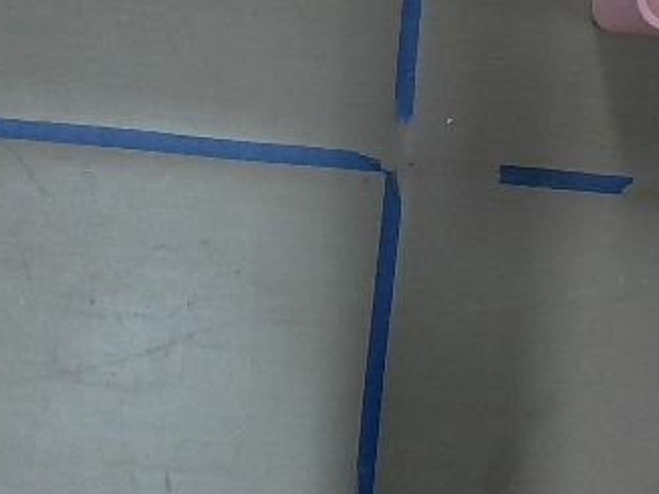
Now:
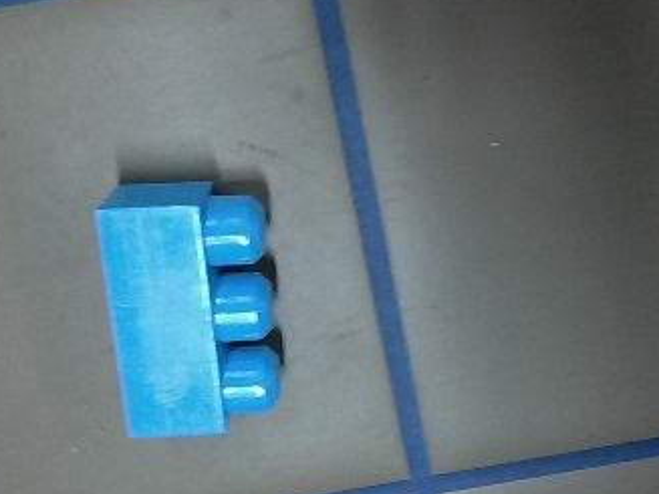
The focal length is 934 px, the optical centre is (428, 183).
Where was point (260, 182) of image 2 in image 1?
out of view
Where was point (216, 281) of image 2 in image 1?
out of view
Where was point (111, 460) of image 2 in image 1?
out of view
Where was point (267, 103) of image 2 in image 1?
out of view
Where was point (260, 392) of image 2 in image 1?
out of view
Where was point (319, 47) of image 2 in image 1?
out of view
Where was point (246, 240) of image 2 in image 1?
out of view
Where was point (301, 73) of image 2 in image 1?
out of view
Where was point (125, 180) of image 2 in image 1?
out of view
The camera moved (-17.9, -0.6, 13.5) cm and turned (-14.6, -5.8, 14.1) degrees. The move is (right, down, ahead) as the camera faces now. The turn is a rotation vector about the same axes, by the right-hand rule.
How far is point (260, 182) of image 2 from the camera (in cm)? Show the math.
Same point in image 1: out of view, so can't triangulate
Depth ≈ 36.8 cm
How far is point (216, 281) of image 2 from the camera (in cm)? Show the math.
Same point in image 1: out of view, so can't triangulate
Depth ≈ 35.6 cm
